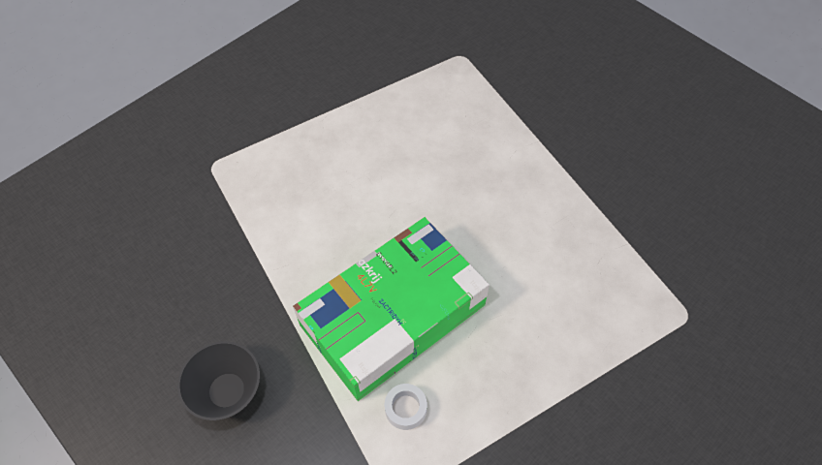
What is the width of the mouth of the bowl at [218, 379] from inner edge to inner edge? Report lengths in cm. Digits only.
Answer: 8.7
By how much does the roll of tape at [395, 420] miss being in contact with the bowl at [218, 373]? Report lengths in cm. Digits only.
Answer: 14.5
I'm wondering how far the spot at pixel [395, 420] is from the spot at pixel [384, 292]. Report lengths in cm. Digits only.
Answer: 14.9
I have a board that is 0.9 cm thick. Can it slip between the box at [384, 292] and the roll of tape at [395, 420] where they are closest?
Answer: yes
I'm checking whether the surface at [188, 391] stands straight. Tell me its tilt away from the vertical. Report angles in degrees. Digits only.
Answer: 30
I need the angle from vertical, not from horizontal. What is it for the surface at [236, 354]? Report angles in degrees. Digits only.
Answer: 30
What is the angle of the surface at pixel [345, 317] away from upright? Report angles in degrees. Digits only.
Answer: 90
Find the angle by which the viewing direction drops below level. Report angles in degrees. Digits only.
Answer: 59
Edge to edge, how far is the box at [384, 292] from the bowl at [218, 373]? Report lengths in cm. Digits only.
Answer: 6.8
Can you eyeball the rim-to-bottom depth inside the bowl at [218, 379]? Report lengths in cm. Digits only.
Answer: 3.8
